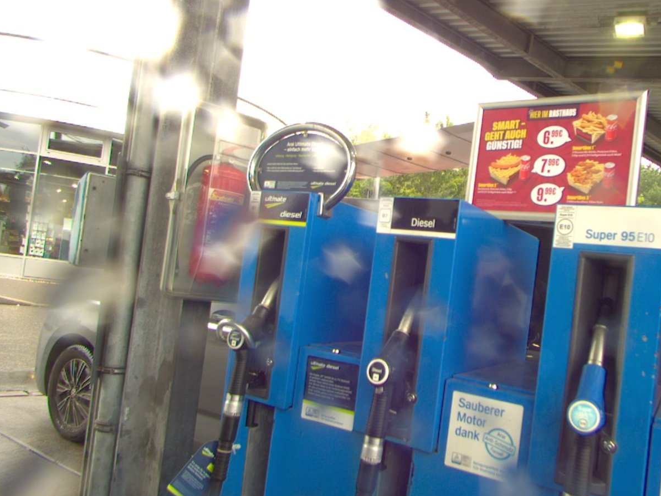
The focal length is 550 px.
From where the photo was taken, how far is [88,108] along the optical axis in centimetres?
1369

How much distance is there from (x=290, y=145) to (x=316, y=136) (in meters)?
0.10

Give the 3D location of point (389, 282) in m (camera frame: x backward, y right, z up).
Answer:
(-1.65, 0.18, -0.10)

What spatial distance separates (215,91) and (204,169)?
0.29 metres

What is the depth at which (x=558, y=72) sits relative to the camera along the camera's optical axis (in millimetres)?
1322

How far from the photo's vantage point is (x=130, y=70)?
2.22 meters

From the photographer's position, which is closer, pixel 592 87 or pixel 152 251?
pixel 592 87

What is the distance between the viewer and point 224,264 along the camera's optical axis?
1.83m

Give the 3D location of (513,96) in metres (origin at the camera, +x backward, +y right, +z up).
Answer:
(-1.25, 0.43, 0.34)

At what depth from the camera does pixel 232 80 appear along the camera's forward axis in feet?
6.66

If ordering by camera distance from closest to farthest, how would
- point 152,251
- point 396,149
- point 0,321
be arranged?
point 152,251 < point 0,321 < point 396,149

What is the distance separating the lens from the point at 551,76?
52.5 inches

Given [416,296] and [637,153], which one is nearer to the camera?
[637,153]

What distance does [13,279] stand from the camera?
13.4 metres

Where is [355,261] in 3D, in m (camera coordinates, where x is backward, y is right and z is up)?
(-1.46, 0.07, -0.04)

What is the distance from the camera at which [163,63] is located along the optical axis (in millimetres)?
2119

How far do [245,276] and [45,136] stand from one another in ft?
45.4

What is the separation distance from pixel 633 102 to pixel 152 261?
5.32 ft

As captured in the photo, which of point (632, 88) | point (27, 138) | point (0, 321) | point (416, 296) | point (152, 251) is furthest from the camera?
point (27, 138)

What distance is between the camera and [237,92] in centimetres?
204

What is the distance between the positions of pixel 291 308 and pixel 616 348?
5.09ft

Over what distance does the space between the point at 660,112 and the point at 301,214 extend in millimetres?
872

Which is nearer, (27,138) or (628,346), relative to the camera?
(628,346)
